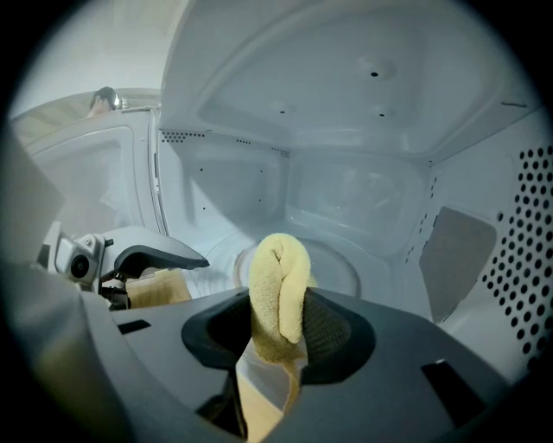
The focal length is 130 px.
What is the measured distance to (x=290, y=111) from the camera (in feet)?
0.44

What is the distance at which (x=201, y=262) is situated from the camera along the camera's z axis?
0.403 feet

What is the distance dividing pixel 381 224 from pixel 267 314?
9.51 inches

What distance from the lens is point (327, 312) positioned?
62 millimetres

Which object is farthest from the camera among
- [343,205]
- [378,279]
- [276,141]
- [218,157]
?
[343,205]

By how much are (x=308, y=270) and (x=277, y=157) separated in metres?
0.26

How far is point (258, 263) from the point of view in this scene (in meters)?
0.08

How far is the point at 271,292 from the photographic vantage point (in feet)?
0.26

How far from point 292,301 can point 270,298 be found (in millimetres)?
15

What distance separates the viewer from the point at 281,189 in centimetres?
31.7

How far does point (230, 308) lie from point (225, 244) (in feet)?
0.52

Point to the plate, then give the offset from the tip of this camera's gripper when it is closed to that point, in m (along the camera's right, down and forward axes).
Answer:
(346, 265), offset (0.110, 0.013, 0.075)

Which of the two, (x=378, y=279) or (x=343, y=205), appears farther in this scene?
(x=343, y=205)

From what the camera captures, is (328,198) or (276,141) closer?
(276,141)

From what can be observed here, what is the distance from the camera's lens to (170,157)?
0.426 feet

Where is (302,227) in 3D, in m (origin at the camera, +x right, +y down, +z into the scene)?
(0.056, 0.014, 0.298)

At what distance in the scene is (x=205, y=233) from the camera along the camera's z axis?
8.26 inches

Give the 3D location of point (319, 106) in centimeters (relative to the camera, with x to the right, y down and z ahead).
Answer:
(4.6, -12.9, 11.5)

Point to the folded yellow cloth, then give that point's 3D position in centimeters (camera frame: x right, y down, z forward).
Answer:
[279, 285], at (0.1, 4.1, 8.1)
